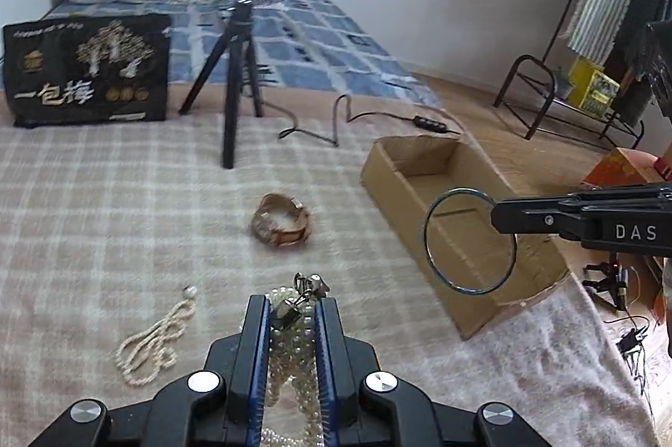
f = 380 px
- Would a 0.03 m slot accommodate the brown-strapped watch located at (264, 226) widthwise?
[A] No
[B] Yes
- A
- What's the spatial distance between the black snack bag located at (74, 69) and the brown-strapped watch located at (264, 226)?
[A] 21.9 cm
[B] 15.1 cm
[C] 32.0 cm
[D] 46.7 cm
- C
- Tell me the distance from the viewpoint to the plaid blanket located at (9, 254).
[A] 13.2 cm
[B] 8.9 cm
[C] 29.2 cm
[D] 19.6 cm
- C
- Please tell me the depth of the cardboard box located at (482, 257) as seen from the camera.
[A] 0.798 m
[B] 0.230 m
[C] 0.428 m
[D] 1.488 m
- C
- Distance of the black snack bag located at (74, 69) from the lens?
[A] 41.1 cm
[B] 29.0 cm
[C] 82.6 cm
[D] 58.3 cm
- A
